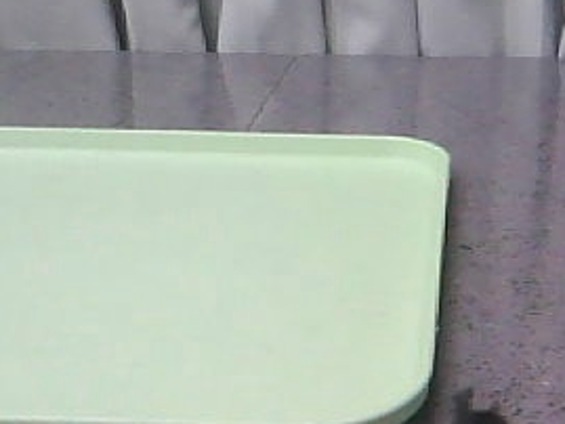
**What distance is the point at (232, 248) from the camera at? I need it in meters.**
0.427m

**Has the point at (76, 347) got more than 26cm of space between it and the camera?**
Yes

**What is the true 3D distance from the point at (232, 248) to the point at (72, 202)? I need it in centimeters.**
9.4cm

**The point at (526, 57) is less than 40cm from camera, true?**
No

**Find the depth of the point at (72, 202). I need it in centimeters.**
48.4cm

